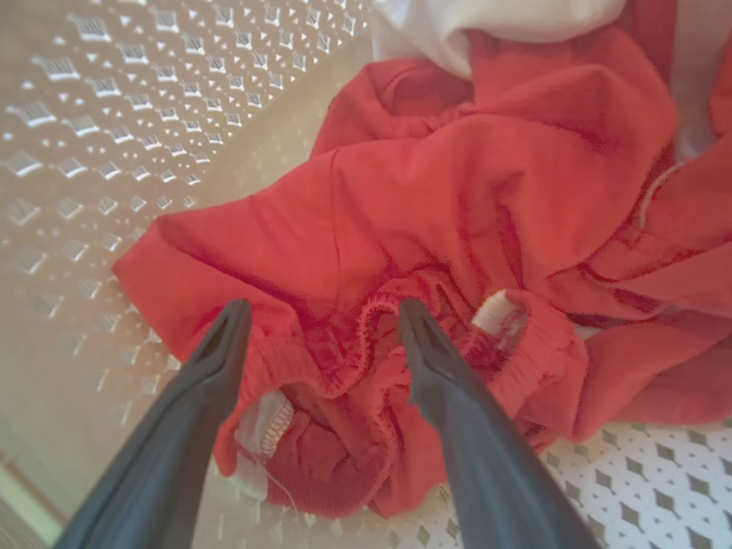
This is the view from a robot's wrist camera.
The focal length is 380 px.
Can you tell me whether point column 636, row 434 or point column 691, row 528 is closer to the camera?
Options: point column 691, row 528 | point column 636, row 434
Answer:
point column 691, row 528
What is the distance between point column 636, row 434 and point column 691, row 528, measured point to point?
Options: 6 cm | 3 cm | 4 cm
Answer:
4 cm
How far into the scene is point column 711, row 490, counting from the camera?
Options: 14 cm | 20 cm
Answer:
14 cm
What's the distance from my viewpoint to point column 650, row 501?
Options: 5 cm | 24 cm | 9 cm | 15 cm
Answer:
15 cm
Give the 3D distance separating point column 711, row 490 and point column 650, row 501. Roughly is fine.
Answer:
2 cm
